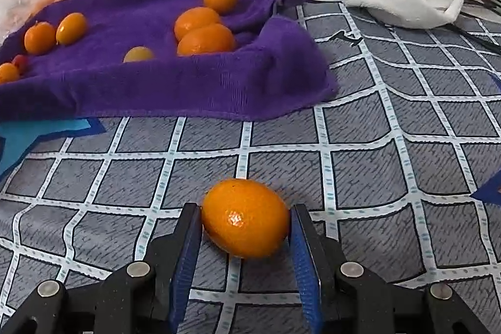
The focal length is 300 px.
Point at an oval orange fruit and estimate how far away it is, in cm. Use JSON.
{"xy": [245, 218], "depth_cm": 10.5}
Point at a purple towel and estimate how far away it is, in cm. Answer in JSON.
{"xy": [278, 72], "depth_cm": 17.0}
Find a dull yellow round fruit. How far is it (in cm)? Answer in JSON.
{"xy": [133, 52], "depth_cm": 21.0}
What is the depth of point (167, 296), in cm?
6.8
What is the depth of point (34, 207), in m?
0.150
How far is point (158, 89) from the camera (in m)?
0.184
